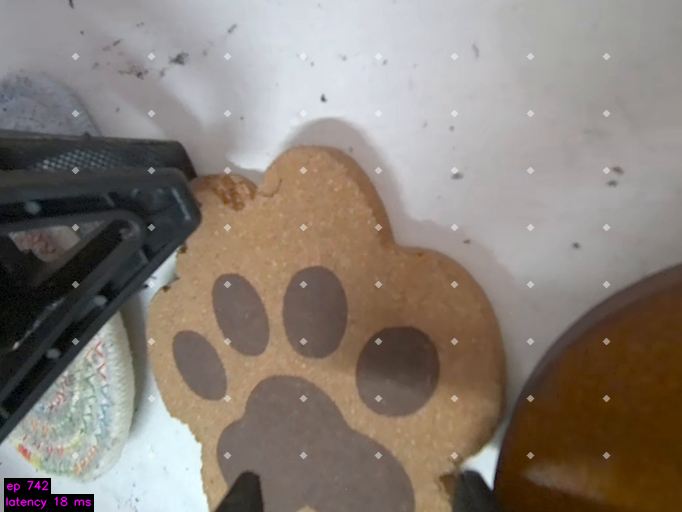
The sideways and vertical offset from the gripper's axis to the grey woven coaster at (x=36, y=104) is 12 cm left and 6 cm up.
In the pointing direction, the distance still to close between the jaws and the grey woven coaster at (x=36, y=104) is 11 cm.
